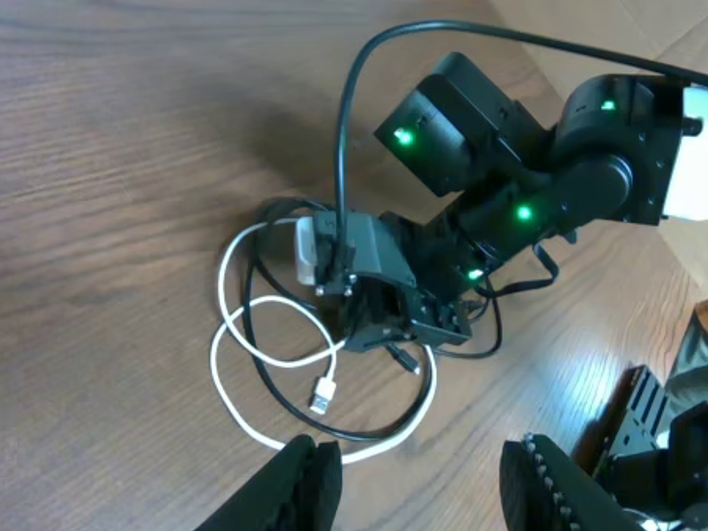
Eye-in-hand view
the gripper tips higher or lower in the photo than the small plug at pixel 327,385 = lower
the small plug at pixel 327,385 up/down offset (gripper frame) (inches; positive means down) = 7
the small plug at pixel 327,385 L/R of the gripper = left
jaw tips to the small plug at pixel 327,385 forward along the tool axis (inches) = 10
